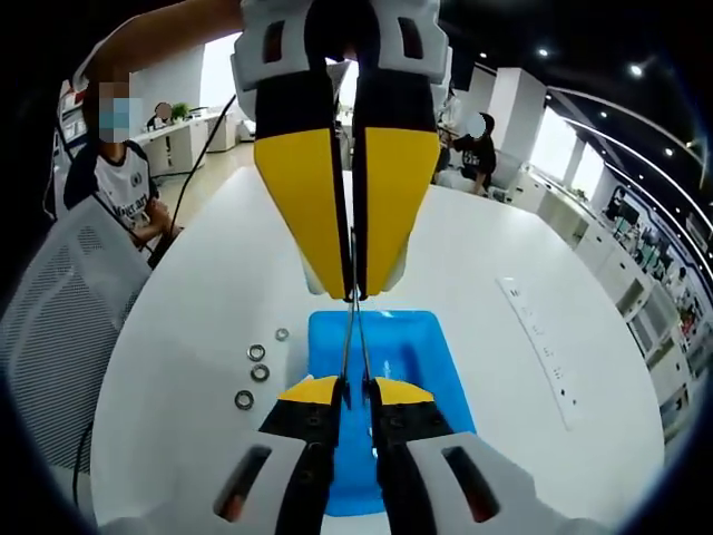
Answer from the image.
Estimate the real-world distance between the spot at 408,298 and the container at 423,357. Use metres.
~0.101 m
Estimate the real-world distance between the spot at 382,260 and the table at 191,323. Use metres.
~0.258 m
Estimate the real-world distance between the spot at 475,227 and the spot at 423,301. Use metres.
~0.325 m
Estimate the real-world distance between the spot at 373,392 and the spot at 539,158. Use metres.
~5.170 m
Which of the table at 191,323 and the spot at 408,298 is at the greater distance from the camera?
The spot at 408,298, by depth.
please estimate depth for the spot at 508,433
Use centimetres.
17.4 cm.
